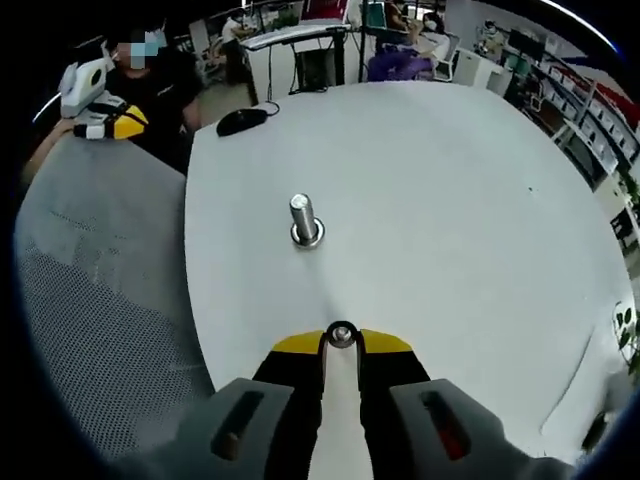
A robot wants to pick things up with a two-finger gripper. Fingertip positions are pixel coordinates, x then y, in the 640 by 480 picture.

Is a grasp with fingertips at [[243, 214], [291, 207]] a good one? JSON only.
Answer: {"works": false, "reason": "misses"}

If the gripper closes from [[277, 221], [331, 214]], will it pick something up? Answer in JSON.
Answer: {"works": true}

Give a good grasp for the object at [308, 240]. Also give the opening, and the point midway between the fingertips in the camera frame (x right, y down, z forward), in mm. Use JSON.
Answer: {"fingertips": [[283, 225], [324, 215]], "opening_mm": 41, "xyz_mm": [-28, -18, 204]}

